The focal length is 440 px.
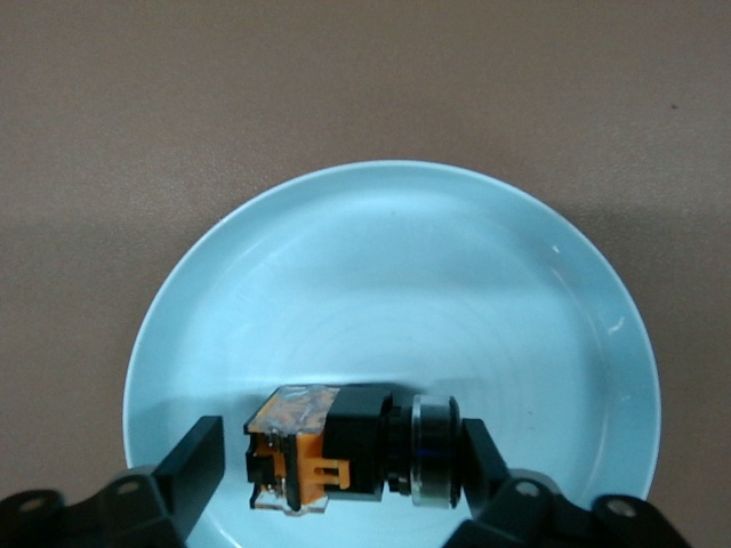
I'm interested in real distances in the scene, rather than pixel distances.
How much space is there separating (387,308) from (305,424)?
4.9cm

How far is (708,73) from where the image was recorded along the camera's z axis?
6.30 inches

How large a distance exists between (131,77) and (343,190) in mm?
86

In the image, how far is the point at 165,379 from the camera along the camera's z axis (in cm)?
15.5

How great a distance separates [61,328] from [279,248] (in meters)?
0.092

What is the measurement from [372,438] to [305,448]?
0.020 meters

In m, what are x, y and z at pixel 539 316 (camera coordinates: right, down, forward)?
(0.061, 0.014, 0.159)

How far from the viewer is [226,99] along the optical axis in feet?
0.516

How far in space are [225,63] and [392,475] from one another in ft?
0.495

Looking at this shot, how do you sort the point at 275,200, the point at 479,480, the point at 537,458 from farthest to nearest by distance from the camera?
the point at 537,458 > the point at 275,200 > the point at 479,480

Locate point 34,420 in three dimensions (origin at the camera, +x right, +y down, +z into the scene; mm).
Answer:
(-130, 55, 171)

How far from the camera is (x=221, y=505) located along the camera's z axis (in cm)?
16.7

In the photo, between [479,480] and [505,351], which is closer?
[479,480]

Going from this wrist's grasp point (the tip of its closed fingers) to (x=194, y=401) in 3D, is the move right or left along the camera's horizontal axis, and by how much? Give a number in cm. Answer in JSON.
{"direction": "left", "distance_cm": 5.3}

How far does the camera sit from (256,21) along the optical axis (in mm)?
154

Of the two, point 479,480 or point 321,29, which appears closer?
point 479,480

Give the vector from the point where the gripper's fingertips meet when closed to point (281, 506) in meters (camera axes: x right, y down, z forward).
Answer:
(-0.017, 0.009, -0.027)

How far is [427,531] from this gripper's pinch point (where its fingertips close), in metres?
0.050

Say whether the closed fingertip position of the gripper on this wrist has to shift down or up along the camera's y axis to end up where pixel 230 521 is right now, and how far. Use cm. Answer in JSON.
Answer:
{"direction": "down", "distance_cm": 3.0}

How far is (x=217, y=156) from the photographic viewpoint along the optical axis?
16.0cm

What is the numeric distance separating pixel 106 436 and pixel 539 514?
0.159 metres

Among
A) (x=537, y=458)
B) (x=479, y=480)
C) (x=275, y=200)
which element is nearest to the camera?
(x=479, y=480)

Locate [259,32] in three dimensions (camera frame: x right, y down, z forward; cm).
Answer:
(-3.8, -8.7, 15.5)

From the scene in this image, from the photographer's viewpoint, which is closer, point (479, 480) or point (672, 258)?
point (479, 480)

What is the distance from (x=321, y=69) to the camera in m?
0.157

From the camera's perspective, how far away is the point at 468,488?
0.138 metres

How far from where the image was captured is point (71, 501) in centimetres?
17.5
